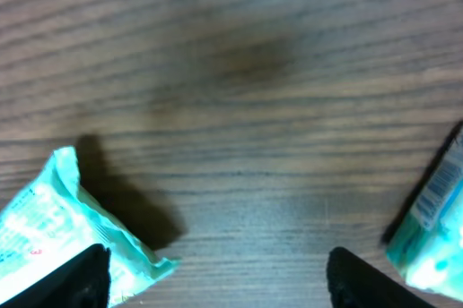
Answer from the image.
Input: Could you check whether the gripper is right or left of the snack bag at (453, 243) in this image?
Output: Left.
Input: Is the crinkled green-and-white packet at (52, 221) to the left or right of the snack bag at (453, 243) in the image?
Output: Left.
